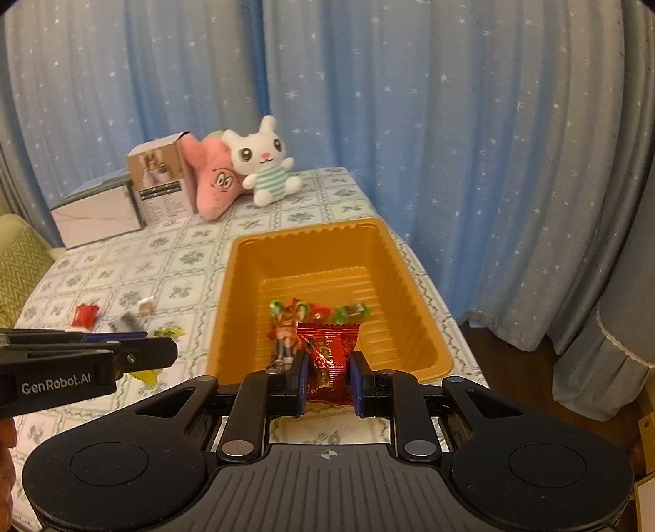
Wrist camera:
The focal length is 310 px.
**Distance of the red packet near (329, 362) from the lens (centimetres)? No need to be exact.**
13 cm.

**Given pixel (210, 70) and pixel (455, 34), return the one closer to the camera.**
Pixel (455, 34) is closer.

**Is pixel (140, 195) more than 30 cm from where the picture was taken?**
Yes.

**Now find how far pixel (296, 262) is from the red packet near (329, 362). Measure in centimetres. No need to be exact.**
approx 32 cm

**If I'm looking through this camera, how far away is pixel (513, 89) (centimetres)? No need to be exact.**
Roughly 66 cm from the viewpoint.

